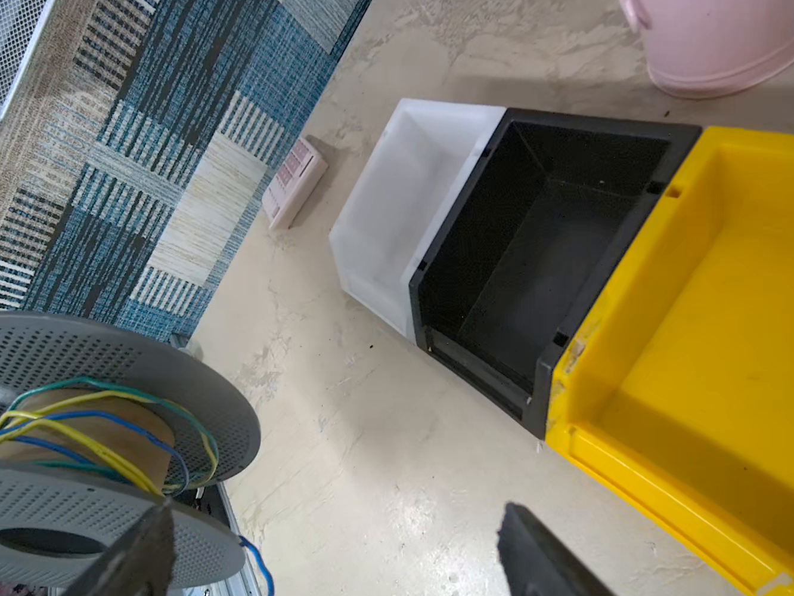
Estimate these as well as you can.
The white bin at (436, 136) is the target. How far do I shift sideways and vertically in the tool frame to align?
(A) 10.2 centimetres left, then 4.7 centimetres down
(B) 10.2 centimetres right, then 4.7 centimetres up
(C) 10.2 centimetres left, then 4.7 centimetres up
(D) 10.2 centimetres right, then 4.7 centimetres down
(B)
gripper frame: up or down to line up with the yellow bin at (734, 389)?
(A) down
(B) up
(A)
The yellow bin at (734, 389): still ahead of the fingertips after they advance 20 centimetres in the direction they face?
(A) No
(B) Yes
(A)
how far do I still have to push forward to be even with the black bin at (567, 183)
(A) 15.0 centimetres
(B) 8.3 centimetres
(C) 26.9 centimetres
(C)
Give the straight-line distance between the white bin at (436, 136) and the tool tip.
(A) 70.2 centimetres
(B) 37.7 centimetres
(B)
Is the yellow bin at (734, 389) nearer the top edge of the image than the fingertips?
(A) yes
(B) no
(A)
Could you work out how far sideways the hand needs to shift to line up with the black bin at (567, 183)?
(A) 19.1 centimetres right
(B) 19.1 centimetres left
(A)
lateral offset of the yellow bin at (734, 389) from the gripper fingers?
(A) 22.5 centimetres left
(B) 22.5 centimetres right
(B)
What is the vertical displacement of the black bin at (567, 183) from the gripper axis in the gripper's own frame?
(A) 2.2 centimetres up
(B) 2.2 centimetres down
(A)
